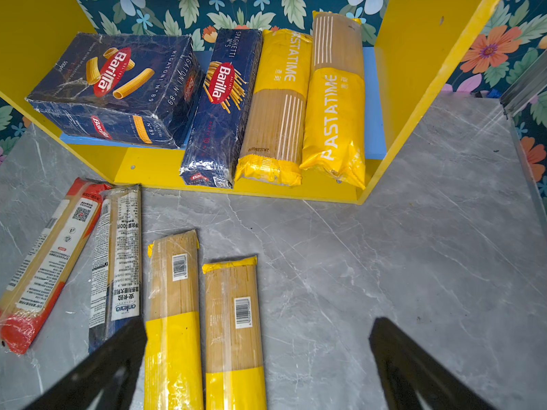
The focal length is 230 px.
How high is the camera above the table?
approximately 39.7 cm
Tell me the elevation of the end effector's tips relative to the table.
approximately 29.1 cm
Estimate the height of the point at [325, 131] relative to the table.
approximately 18.9 cm
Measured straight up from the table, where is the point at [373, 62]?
approximately 14.7 cm
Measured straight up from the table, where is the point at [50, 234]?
approximately 3.2 cm
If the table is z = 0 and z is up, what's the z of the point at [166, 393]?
approximately 2.8 cm
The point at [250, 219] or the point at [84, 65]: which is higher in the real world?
the point at [84, 65]
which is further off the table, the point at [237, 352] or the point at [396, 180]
the point at [237, 352]
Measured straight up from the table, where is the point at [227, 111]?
approximately 18.7 cm
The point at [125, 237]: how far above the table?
approximately 2.7 cm
